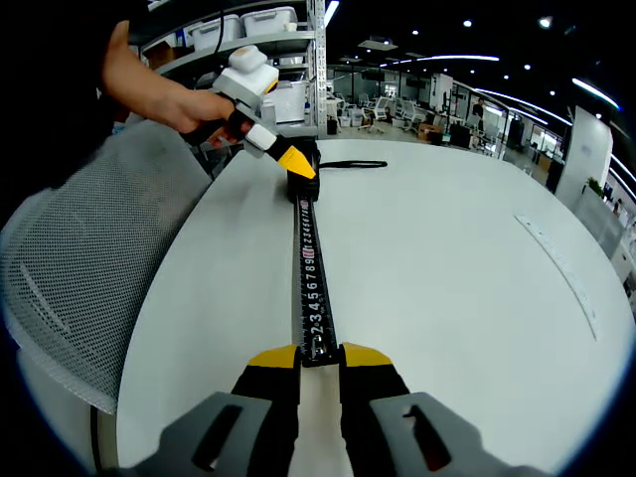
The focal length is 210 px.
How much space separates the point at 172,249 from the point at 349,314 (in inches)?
9.12

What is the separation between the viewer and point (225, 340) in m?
0.14

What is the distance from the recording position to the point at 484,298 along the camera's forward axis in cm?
16.1

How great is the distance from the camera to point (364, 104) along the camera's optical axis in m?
4.64

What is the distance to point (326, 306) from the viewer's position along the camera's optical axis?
147mm

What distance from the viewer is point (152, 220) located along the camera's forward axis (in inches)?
9.21

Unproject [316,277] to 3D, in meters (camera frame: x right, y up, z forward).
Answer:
(-0.004, -0.026, 0.171)

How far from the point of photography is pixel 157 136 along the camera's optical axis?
245mm

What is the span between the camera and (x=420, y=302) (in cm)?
16.7

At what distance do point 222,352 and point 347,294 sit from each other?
0.12 metres

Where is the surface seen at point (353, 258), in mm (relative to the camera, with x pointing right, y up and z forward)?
(32, -13, 211)

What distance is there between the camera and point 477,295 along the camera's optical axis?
0.17m

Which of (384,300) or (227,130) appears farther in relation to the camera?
(227,130)

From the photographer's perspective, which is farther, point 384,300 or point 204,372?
point 384,300

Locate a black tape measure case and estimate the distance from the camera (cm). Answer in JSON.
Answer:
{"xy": [301, 183], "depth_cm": 27.6}

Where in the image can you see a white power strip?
(561,268)

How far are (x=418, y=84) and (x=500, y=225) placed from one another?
22.137 feet

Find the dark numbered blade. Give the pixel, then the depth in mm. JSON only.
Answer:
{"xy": [312, 280], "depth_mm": 168}

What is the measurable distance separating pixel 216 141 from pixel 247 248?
0.18m

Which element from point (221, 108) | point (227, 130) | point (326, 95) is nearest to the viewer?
point (221, 108)
